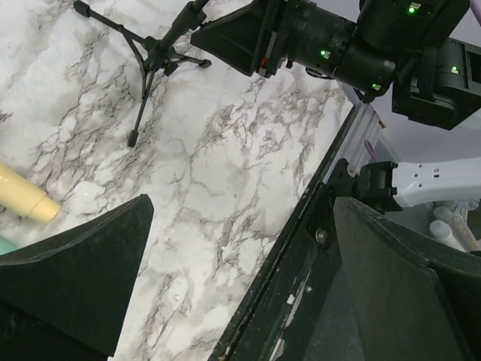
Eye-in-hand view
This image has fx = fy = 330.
Question: The small tripod stand at pixel [162, 57], left or right of the fingertips, and how much?
Answer: 12.2 cm to the left.

Question: remaining gripper advance to the small tripod stand at pixel [162, 57]?
Answer: About 31.0 cm.

